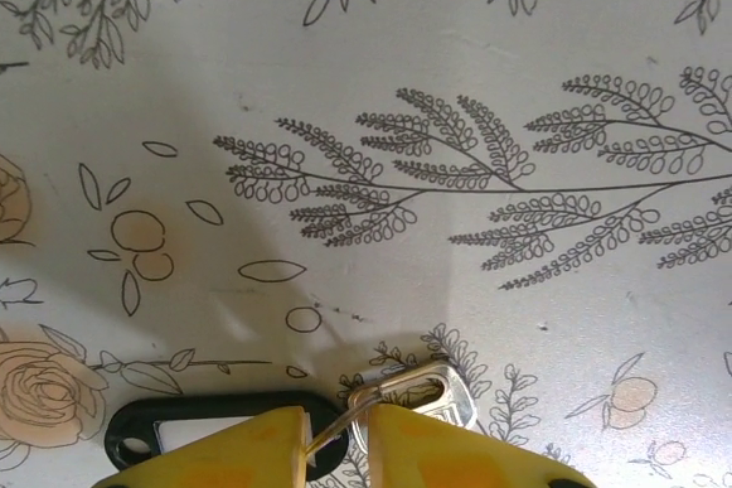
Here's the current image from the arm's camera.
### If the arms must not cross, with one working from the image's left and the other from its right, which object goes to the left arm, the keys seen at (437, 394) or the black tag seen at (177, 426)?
the black tag

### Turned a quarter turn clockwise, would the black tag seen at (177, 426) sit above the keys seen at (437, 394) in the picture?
yes

